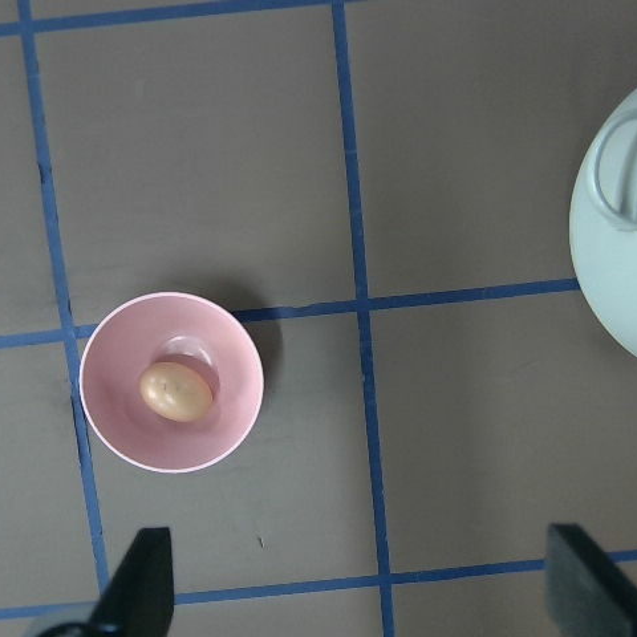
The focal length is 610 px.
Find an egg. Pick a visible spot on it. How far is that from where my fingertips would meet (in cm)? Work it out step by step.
Where the fingertips would meet: pixel (355, 540), depth ≈ 16.0 cm
Egg: pixel (173, 388), depth ≈ 47.2 cm
Forward = object depth - fingertip depth = 47.2 - 16.0 = 31.2 cm
Right of the fingertips ≈ -11.7 cm
Down from the fingertips ≈ -0.4 cm
Total distance = sqrt(forward^2 + right^2 + down^2) = sqrt(31.2^2 + (-11.7)^2 + (-0.4)^2) = 33.3 cm
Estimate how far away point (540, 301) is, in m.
0.498
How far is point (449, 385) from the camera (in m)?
0.507
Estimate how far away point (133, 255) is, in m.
0.493
